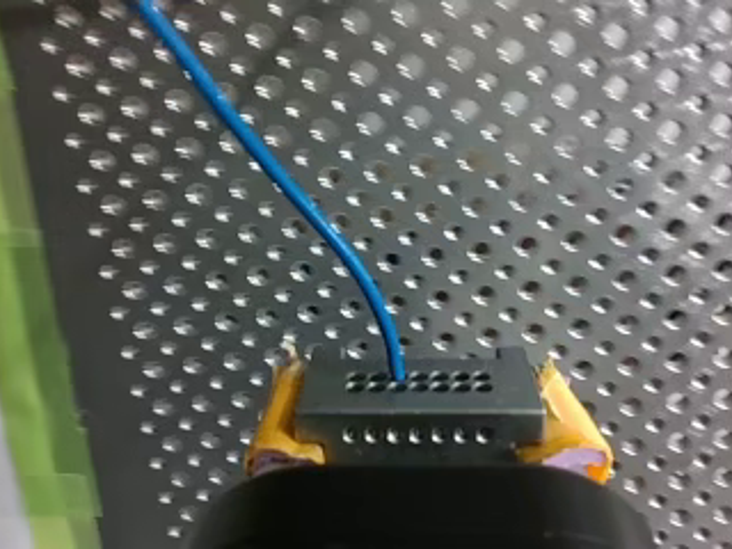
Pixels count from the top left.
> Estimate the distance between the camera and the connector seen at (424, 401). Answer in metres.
0.122m.
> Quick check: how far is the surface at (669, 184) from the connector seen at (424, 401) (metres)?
About 0.203m.
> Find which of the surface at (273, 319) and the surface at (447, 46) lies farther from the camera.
It would be the surface at (273, 319).
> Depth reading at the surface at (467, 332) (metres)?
It's 0.308m away.
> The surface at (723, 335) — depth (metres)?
I'd say 0.289m.
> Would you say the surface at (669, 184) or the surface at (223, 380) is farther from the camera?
The surface at (223, 380) is the more distant one.
